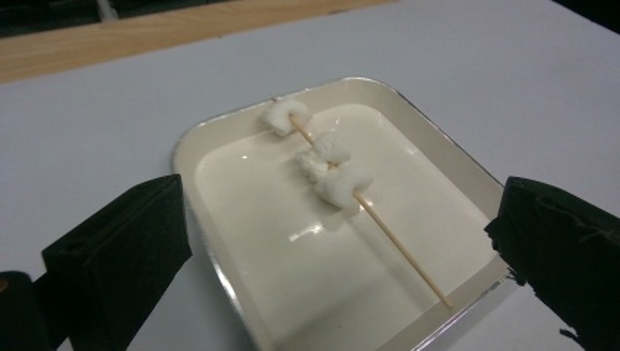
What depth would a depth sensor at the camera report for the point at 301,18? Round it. I'd say 34 cm.
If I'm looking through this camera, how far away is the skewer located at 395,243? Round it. Roughly 16 cm.
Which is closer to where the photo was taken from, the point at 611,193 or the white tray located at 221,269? The white tray located at 221,269, I think.
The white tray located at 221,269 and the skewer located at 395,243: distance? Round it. That's roughly 9 cm.
